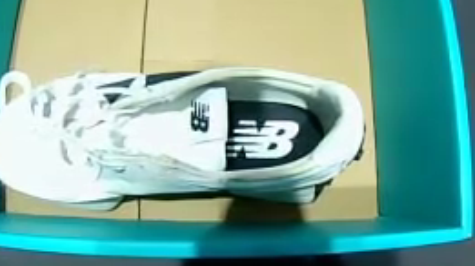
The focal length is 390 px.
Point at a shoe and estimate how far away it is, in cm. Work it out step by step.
Location: (80, 139)
Endpoints: (173, 75), (176, 195)
Apparent size = √((176 - 173)² + (195 - 75)²) = 120 px
Real size ≈ 7.5 cm
Distance from the camera = focal length × real size / apparent size = 390 × 7.5 / 120 = 24.4 cm
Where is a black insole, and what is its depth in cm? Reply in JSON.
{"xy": [270, 133], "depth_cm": 28.8}
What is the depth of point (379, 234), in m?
0.202
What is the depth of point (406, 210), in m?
0.280
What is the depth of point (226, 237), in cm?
20.3
